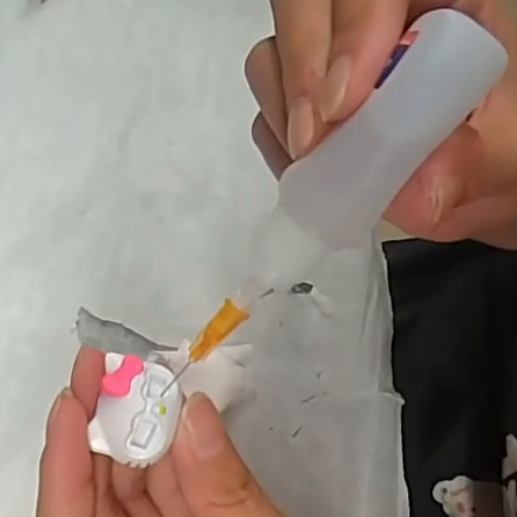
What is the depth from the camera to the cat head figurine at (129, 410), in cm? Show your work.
Edges: (148, 360), (123, 465)
Actual size across the view ≈ 2.6 cm
Size in the image = √((148 − 123)² + (465 − 360)²) = 108 px
Focal length ≈ 650 px
Depth = focal length × actual size / size in the image = 650 × 2.6 / 108 = 15.6 cm
